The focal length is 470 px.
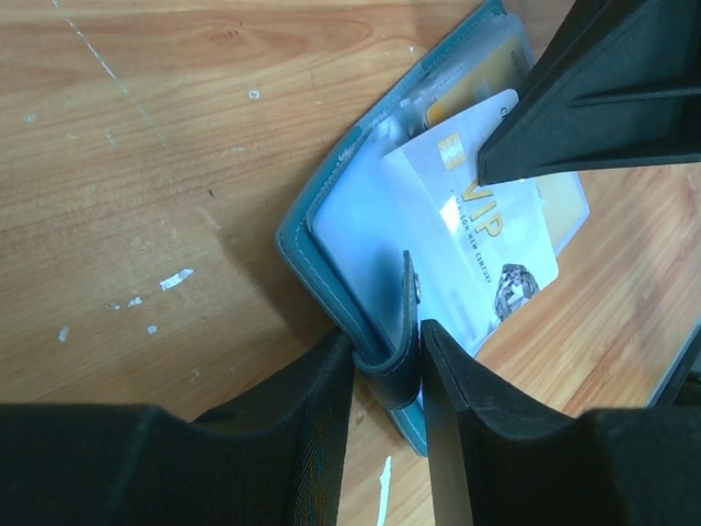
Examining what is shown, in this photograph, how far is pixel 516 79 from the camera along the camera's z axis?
0.179 metres

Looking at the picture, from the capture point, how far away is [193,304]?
0.123 metres

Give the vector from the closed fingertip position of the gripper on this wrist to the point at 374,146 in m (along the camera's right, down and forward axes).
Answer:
(-0.003, -0.057, 0.000)

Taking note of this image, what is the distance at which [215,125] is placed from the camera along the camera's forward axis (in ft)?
0.412

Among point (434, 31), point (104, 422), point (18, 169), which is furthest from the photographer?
point (434, 31)

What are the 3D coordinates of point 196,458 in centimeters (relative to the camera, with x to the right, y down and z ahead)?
(-1.3, 1.7, 4.1)

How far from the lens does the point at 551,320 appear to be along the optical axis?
0.778 ft

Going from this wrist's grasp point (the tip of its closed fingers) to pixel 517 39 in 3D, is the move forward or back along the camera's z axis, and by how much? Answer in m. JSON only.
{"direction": "forward", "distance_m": 0.028}

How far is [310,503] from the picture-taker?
7.8 centimetres

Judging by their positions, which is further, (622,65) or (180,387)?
(622,65)

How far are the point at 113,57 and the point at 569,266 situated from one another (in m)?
0.225

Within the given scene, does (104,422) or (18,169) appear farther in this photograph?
(18,169)

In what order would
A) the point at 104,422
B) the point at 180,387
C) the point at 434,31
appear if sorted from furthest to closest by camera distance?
the point at 434,31, the point at 180,387, the point at 104,422

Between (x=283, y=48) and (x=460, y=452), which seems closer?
(x=460, y=452)

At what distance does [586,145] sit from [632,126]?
0.68 inches

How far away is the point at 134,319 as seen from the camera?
11.4cm

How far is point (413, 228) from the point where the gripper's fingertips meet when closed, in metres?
0.035

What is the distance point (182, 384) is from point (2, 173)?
0.196 ft

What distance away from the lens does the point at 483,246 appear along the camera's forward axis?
0.173 meters

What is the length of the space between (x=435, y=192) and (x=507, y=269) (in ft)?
0.154

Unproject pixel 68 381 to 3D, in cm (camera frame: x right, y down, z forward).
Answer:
(-6.1, 2.6, 10.6)

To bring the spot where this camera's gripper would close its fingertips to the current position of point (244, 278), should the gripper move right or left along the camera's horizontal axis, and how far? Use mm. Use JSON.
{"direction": "left", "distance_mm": 39}

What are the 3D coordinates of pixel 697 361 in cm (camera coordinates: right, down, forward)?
(29.7, 8.4, 38.0)

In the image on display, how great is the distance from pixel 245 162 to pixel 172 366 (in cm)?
5.6

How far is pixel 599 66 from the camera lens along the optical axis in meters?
0.145

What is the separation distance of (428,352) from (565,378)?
171 millimetres

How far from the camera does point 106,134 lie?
4.34 inches
